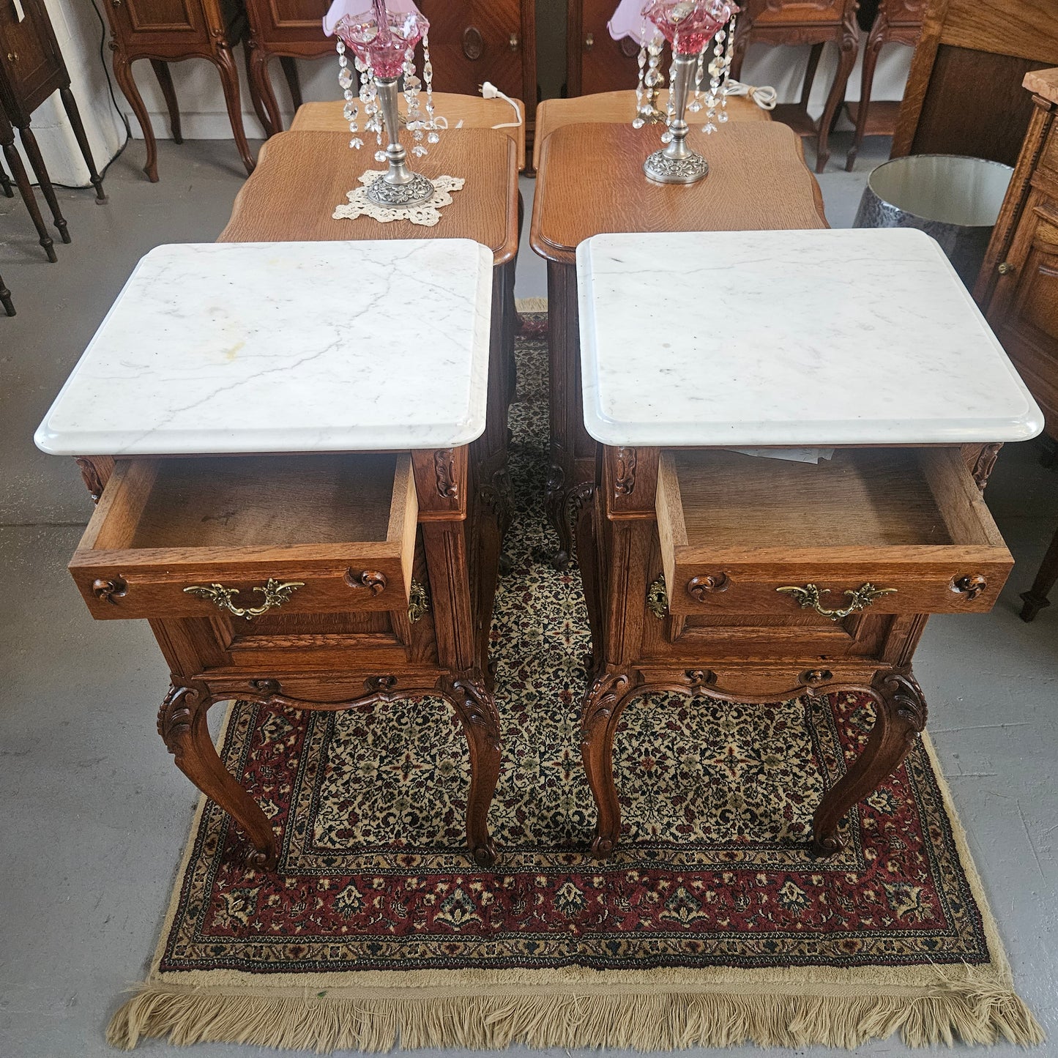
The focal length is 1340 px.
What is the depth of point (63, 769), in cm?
213.5
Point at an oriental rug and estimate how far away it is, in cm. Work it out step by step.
Location: (566, 912)
Opposite edges: (185, 861), (979, 887)
Size in pixels = √((979 − 185)² + (887 − 861)²) = 794 px
Real size ≈ 116.4 cm
Depth = focal length × real size / size in pixels = 1340 × 116.4 / 794 = 196.4 cm
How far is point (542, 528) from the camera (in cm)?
253.8
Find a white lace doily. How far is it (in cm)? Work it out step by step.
Location: (399, 213)
Opposite edges: (334, 207), (461, 190)
Size in pixels = √((461 − 334)² + (207 − 190)²) = 128 px
Real size ≈ 20.4 cm
Depth = focal length × real size / size in pixels = 1340 × 20.4 / 128 = 213.6 cm
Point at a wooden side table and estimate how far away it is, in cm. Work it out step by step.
Location: (785, 522)
Opposite edges: (810, 234), (815, 848)
Size in pixels = √((815 − 810)² + (848 − 234)²) = 614 px
Real size ≈ 73.9 cm
Depth = focal length × real size / size in pixels = 1340 × 73.9 / 614 = 161.3 cm
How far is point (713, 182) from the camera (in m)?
2.19
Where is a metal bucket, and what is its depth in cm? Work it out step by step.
Location: (939, 203)
Opposite edges: (865, 188), (996, 216)
Size in pixels = √((996 − 865)² + (216 − 188)²) = 134 px
Real size ≈ 27.9 cm
Depth = focal length × real size / size in pixels = 1340 × 27.9 / 134 = 279.0 cm
